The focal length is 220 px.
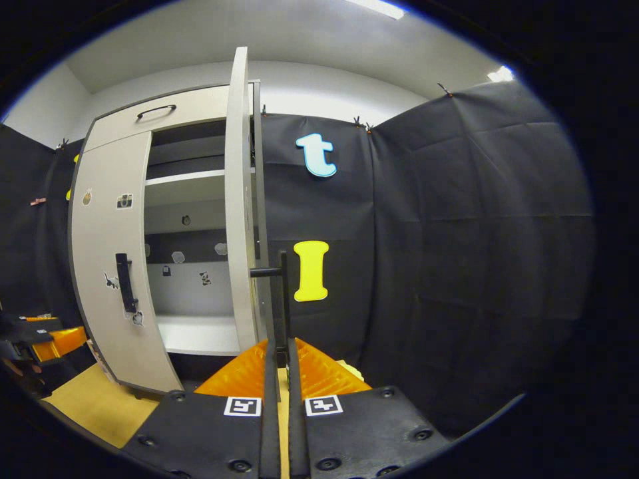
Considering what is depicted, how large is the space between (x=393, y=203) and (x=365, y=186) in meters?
0.18

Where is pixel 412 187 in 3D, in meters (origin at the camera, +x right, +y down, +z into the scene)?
(0.439, -0.269, 0.897)

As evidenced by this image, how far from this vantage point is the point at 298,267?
0.90m

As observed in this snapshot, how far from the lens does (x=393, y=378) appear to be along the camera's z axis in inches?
33.33

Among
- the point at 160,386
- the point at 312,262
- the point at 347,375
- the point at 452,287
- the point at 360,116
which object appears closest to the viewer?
the point at 347,375

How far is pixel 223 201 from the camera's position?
63.3cm

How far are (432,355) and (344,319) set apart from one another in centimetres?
49.3

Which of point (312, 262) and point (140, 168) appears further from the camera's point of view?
point (312, 262)

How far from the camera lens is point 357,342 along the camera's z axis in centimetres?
99.5

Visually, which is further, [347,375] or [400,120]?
[400,120]

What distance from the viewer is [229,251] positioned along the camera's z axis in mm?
155

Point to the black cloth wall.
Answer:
(470, 253)

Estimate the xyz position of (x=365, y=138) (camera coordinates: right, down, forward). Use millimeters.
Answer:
(295, -661, 1095)

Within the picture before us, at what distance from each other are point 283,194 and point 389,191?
1.727 feet

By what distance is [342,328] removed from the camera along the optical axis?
0.96 meters

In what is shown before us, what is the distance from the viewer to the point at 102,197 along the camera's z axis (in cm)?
25.6

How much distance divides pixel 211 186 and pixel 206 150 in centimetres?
22.3

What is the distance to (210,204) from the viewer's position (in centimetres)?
62.0
